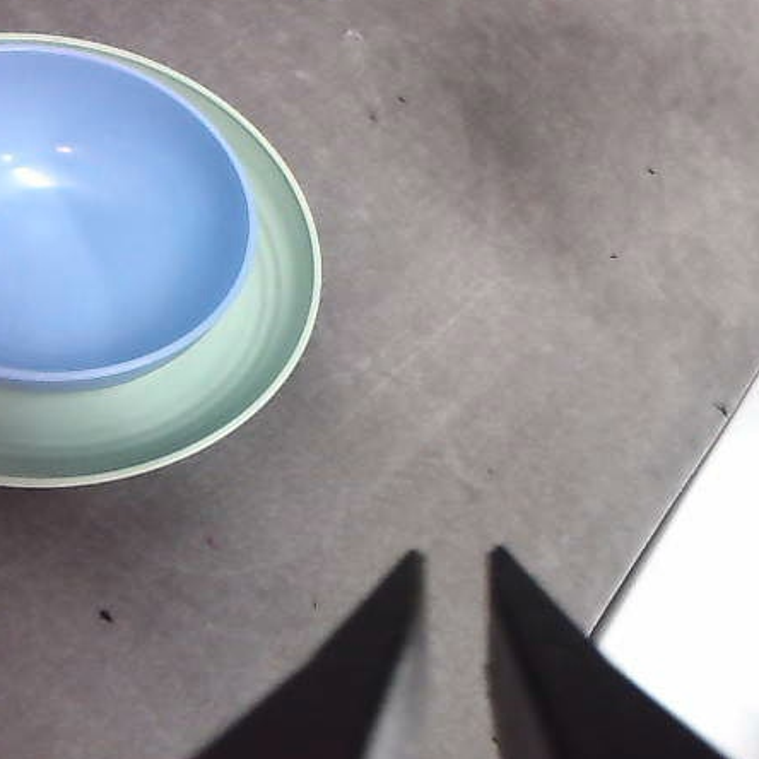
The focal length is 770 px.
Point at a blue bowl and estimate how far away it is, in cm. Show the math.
Position in the image: (79, 229)
Opposite edges: (76, 52), (76, 387)
Apparent span = 387 - 52 = 335 px
Actual span: about 11.9 cm
Distance from the camera = focal length * actual span / apparent span = 770 * 11.9 / 335 = 27.4 cm
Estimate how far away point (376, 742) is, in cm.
8.1
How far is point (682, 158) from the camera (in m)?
0.507
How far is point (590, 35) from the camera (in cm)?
51.9
